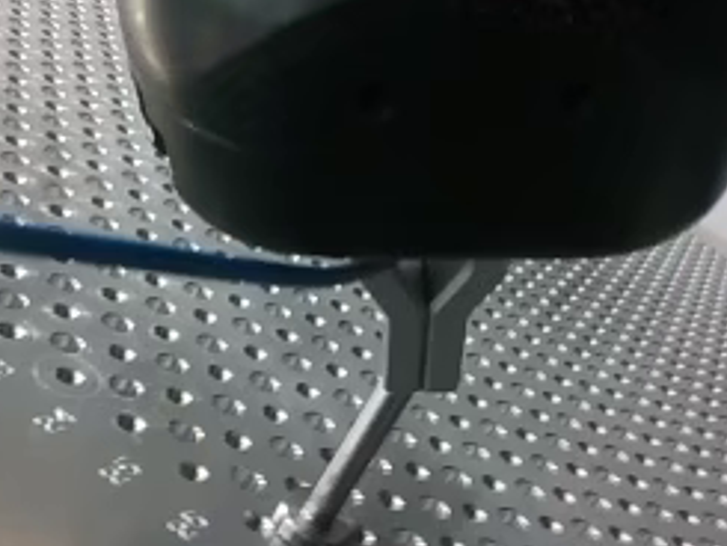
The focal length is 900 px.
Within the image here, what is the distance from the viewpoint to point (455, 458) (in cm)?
27.2

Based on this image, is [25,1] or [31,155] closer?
[31,155]

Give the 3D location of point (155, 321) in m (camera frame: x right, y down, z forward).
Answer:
(-0.060, 0.014, 0.261)

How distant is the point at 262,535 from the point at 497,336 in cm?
18.4

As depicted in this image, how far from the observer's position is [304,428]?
0.818 feet

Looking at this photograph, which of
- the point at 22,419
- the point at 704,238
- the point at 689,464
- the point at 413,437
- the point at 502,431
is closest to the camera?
the point at 22,419

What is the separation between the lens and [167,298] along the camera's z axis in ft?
0.906

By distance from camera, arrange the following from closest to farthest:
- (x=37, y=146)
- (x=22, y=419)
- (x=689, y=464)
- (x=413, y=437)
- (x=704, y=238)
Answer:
(x=22, y=419)
(x=413, y=437)
(x=37, y=146)
(x=689, y=464)
(x=704, y=238)

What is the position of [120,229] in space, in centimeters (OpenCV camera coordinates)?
(-8.0, -1.4, 29.9)

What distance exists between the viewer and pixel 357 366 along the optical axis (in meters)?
0.294

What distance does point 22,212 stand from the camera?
28.1cm

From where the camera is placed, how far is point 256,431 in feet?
0.782

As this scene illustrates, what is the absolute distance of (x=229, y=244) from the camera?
0.326m

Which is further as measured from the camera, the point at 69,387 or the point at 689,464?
the point at 689,464

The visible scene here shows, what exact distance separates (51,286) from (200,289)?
0.168 ft

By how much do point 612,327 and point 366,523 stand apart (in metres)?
0.254

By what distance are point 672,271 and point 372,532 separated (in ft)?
1.416

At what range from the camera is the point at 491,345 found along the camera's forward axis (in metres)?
0.362

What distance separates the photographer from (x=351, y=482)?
205 mm

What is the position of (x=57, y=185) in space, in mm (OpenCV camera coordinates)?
(-103, -29, 307)

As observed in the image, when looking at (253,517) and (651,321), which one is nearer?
(253,517)

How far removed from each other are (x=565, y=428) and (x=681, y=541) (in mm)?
54
